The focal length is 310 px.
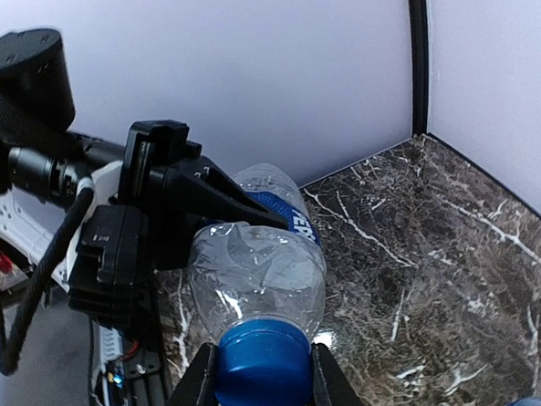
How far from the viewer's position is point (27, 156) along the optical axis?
0.17 metres

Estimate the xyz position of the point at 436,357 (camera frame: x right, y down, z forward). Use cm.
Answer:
(22.6, 21.0, 34.9)

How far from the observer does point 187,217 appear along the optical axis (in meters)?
0.18

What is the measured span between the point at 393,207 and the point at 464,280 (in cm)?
19.7

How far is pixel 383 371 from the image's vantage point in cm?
35.8

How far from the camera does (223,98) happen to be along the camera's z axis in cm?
53.2

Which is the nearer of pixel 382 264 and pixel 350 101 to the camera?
pixel 382 264

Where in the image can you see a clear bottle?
(258, 271)

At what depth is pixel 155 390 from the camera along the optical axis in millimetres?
399

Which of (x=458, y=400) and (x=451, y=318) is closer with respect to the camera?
(x=458, y=400)

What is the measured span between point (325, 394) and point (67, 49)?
0.54m

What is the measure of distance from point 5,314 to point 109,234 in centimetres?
82.1

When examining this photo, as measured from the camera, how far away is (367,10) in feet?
1.73

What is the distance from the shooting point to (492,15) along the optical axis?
39.5 centimetres

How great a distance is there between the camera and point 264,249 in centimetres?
13.9

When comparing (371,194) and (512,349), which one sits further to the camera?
(371,194)

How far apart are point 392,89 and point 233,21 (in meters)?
0.40

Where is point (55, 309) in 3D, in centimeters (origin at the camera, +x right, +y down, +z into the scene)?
(-47.5, 23.9, 55.1)
